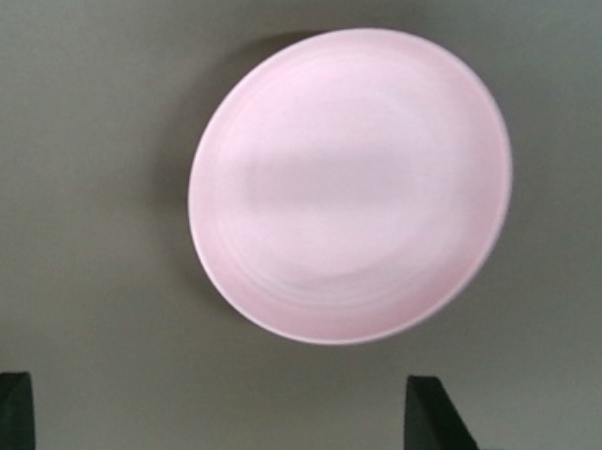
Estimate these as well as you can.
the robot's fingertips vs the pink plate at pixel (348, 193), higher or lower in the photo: lower
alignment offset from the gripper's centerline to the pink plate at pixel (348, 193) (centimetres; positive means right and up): (6.7, 3.0)
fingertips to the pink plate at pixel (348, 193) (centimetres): 25.1
